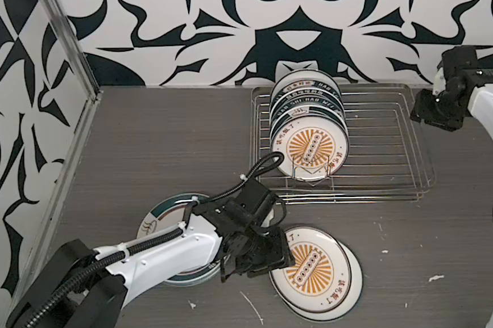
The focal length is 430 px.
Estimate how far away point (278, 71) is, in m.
1.23
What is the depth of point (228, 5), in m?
1.07
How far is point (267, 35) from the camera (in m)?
1.14
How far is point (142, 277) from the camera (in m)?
0.50
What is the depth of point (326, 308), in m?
0.83
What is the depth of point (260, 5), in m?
1.07
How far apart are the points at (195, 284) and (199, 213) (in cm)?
29.5
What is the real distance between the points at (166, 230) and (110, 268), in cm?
10.4
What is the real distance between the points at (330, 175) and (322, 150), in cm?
6.9
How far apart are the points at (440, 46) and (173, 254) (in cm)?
94.5
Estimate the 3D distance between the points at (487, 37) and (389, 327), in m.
0.78
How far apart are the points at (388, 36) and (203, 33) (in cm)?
49.5
